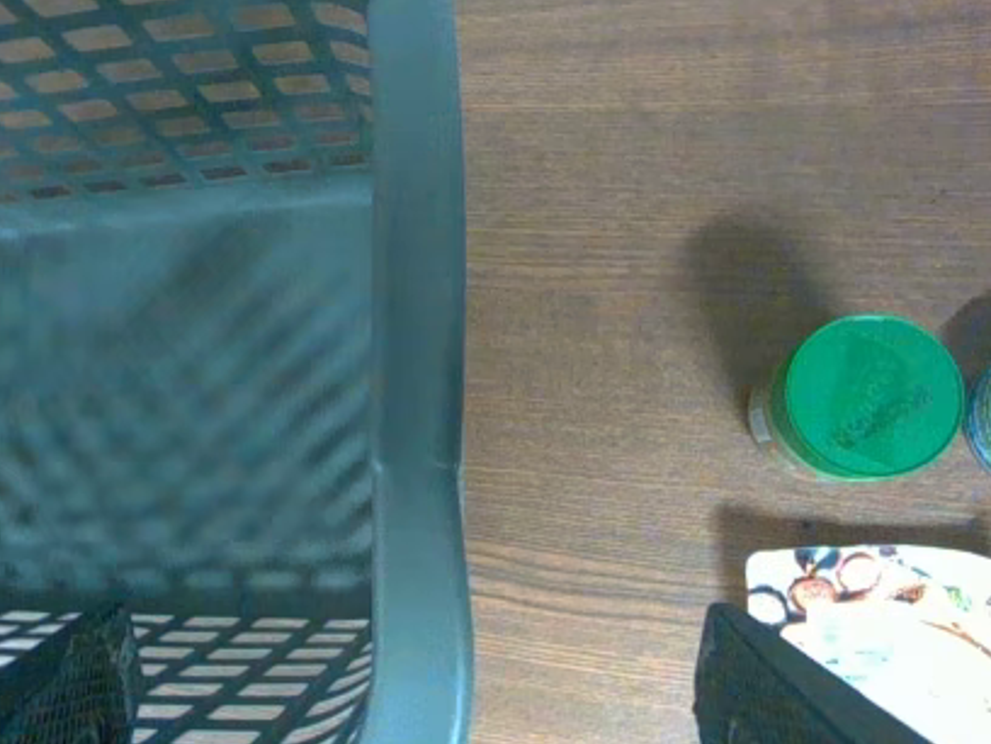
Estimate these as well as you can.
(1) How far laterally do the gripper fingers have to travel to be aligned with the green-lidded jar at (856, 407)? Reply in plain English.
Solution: For the green-lidded jar at (856, 407): 0.172 m right.
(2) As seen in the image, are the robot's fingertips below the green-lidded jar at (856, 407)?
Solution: Yes.
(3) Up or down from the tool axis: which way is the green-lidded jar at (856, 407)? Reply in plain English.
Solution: Shift down.
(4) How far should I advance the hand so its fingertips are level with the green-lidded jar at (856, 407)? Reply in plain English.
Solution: Something like 0.204 m.
